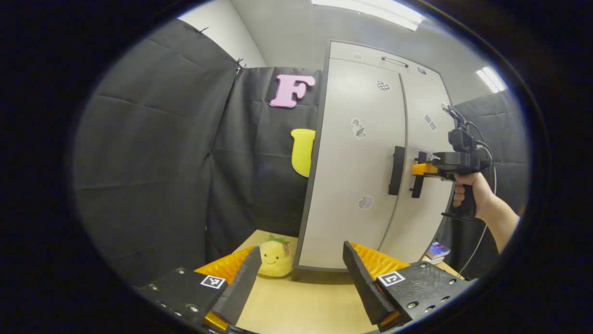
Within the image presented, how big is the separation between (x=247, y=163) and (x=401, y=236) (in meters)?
1.02

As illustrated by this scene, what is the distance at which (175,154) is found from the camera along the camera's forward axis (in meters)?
0.67

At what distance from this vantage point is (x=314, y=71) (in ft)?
3.41

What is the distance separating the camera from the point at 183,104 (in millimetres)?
654

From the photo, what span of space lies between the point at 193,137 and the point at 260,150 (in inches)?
18.70

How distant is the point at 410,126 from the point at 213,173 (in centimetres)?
122.5

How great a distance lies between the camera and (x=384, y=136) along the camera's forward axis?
1.346 feet

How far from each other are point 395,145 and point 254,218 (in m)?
1.06

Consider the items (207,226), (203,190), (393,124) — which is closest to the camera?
(393,124)

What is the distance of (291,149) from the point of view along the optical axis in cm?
103.0

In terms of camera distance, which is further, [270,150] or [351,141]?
[270,150]

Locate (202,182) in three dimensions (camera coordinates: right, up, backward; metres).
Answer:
(-0.645, -0.120, -0.911)

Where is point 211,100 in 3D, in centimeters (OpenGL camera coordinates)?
(-61.3, 54.8, -88.0)

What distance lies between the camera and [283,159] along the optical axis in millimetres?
1035

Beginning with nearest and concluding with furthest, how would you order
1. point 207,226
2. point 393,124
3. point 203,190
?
point 393,124 < point 203,190 < point 207,226

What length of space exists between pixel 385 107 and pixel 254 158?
0.89 m

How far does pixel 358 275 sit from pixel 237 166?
107.7 centimetres

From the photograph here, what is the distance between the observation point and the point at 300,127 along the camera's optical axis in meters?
1.03

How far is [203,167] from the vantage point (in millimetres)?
931

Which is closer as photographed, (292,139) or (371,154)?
(371,154)

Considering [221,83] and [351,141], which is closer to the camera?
[351,141]

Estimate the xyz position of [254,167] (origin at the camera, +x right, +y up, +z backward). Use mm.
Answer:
(-294, -3, -1050)

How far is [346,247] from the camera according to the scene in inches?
5.26
